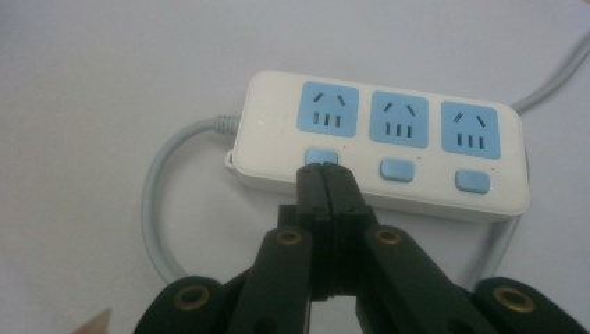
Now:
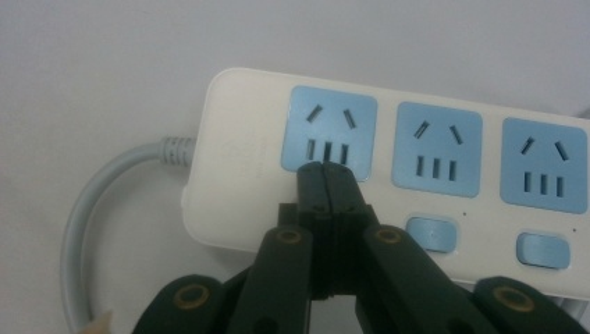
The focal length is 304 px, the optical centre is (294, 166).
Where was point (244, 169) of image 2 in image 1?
[273, 129]
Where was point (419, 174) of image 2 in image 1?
[387, 133]
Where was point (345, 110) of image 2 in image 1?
[338, 95]
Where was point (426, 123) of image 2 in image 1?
[391, 103]
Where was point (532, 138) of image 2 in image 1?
[461, 113]
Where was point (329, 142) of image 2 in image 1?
[328, 114]
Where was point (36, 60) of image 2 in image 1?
[129, 73]
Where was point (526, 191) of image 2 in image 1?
[459, 145]
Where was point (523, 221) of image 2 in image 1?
[458, 163]
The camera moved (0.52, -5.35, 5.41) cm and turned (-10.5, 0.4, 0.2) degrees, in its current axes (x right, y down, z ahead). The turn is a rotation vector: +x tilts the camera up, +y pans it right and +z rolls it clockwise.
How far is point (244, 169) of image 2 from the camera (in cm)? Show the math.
Same point in image 1: (273, 129)
Lens distortion: small
With the camera's turn undone = (273, 129) rotated by (10.5, -0.4, -0.2) degrees = (270, 71)
Shift in y = 71 - 169 = -98 px
Pixels from centre = 71 - 166 = -95 px
Depth = (focal length * move down - pixels from centre * move ahead) / shift = (304 * (-5.35) - (-95) * 5.41) / (-98) = (-1626.4 - (-513.95)) / (-98) = -1112.45 / (-98) = 11.4 cm
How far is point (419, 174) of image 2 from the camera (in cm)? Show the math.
Same point in image 1: (387, 133)
Lens distortion: small
With the camera's turn undone = (387, 133) rotated by (10.5, -0.4, -0.2) degrees = (388, 75)
Shift in y = 75 - 174 = -99 px
Pixels from centre = 75 - 166 = -91 px
Depth = (focal length * move down - pixels from centre * move ahead) / shift = (304 * (-5.35) - (-91) * 5.41) / (-99) = (-1626.4 - (-492.31)) / (-99) = -1134.09 / (-99) = 11.5 cm
